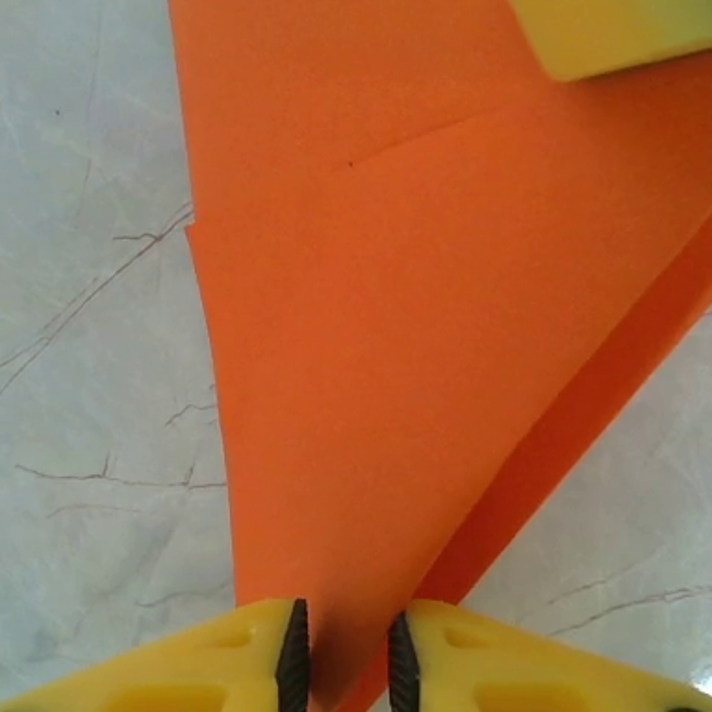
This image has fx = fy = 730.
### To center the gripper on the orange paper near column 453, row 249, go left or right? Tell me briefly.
Right, no doubt.

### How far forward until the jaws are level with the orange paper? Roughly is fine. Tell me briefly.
The orange paper: 1 in.

